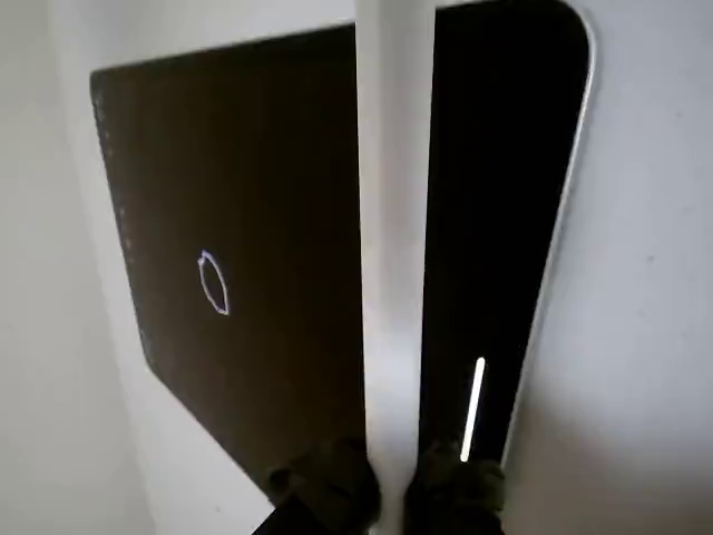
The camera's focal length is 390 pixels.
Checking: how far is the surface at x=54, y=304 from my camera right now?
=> 15.7 inches
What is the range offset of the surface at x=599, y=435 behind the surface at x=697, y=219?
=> 1.0 inches
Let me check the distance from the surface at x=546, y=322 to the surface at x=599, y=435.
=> 1.3 inches
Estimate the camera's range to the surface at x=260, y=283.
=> 6.8 inches
